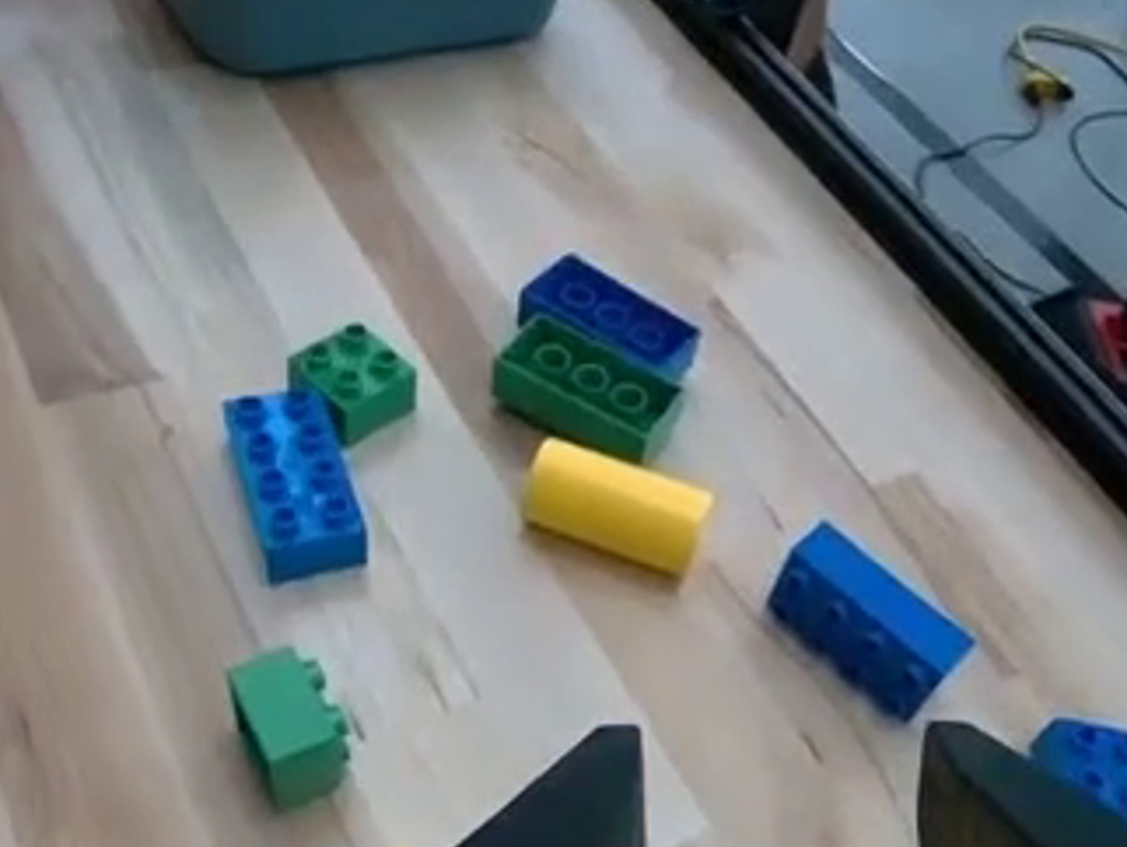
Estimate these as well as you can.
From the camera's view, can you rule out the long blue brick at pixel column 292, row 484 being to the right of the yellow cylinder at pixel column 610, row 502?
yes
Using pixel coordinates with the origin at the top-left corner, does the yellow cylinder at pixel column 610, row 502 have a larger x value than the long blue brick at pixel column 292, row 484?
yes
